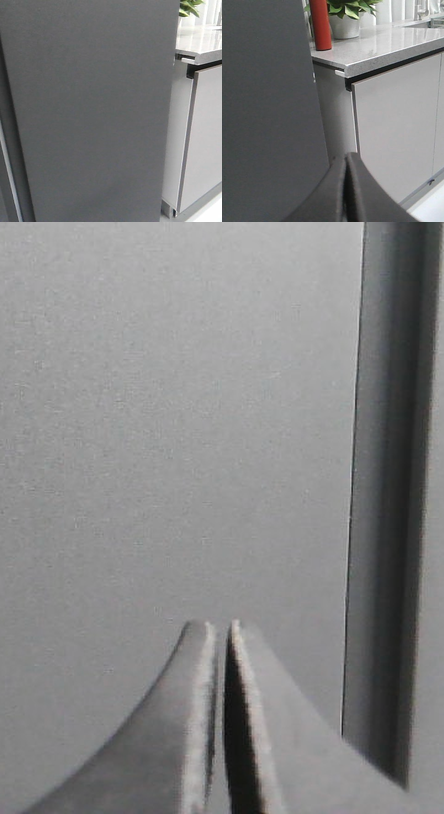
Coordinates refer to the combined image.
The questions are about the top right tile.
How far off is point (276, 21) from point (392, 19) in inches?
51.99

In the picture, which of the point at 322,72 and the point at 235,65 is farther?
the point at 322,72

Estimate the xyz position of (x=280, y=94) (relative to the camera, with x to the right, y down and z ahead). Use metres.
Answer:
(-0.119, -0.037, 0.522)

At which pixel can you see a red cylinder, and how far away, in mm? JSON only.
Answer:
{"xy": [319, 23], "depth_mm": 848}

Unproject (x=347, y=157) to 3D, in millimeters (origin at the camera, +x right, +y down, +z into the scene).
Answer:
(7, 22, 110)

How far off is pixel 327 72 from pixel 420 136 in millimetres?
566

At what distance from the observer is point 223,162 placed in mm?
490

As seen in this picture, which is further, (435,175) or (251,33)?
(435,175)

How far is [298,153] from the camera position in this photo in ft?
1.959

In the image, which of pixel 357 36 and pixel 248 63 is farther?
pixel 357 36

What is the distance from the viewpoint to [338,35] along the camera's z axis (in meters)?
1.109

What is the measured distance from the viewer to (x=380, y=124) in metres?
0.849

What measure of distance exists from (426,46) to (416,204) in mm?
837

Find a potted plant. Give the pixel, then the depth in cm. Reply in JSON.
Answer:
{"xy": [345, 14], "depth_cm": 102.4}

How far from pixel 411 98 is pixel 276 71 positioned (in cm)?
59.6

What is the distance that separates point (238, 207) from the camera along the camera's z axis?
0.542 meters

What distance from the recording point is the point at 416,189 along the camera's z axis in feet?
3.926

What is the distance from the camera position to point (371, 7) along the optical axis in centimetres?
101.9

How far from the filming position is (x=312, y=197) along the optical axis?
0.076 meters
